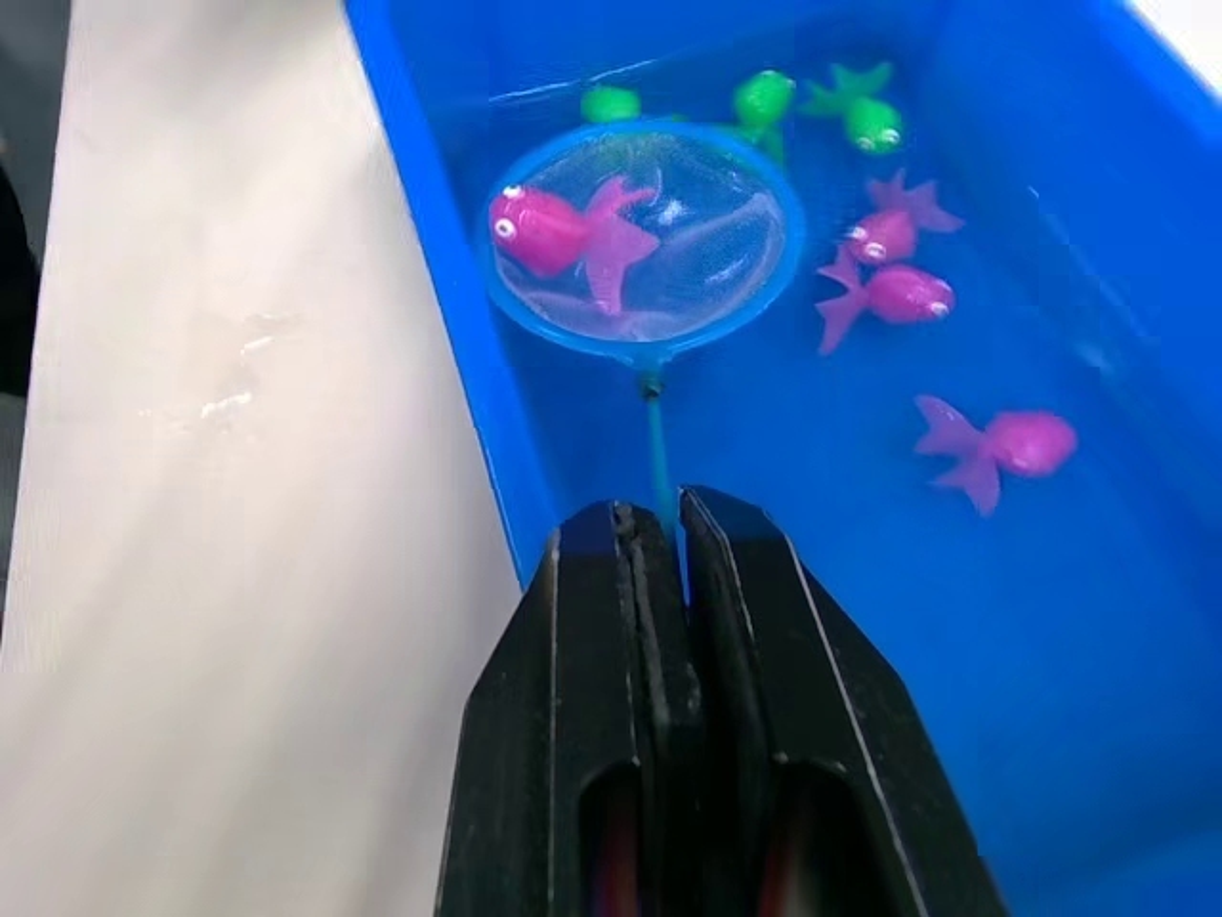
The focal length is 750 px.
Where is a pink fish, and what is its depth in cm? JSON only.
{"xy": [564, 228], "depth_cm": 17.5}
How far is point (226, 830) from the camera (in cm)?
18.5
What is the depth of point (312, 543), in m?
0.222
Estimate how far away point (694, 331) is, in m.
0.164
